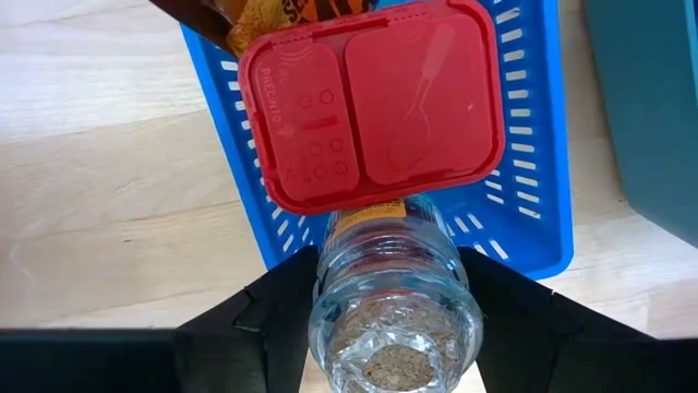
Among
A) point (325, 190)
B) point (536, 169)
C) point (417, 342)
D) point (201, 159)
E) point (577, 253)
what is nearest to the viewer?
point (417, 342)

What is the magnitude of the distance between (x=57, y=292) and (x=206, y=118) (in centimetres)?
12.7

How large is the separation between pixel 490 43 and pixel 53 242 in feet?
0.719

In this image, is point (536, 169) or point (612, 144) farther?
point (612, 144)

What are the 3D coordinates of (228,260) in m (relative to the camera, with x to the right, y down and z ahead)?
(-0.066, 0.032, 0.189)

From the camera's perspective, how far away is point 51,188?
0.566 feet

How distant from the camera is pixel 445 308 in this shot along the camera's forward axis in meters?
0.071

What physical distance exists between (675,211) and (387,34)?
5.96 inches

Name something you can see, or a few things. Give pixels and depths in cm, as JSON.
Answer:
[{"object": "blue tray", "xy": [524, 164], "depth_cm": 14.1}, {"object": "brown packet", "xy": [256, 16], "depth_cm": 8.4}, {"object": "red tin", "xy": [371, 104], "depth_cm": 8.5}]

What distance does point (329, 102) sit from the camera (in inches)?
3.33

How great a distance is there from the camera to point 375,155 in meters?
0.088

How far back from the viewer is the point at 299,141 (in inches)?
3.44

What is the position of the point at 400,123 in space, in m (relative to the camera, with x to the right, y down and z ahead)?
(0.012, -0.019, 0.086)

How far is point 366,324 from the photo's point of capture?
67mm

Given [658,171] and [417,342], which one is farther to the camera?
[658,171]

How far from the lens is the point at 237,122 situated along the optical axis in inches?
4.64

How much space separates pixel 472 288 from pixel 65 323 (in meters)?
0.221

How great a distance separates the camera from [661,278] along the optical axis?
206 millimetres
